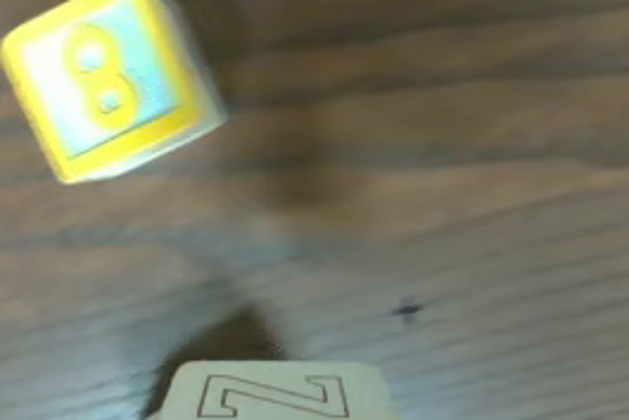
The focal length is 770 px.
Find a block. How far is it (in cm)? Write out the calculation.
Position in the image: (115, 93)
Edges: (71, 1), (148, 159)
Apparent size = sqrt((148 - 71)**2 + (159 - 1)**2) = 176 px
Real size ~ 3.2 cm
Distance from the camera = focal length * real size / apparent size = 770 * 3.2 / 176 = 14.0 cm
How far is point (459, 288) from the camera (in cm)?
17.1
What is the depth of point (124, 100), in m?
0.141
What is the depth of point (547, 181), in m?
0.168
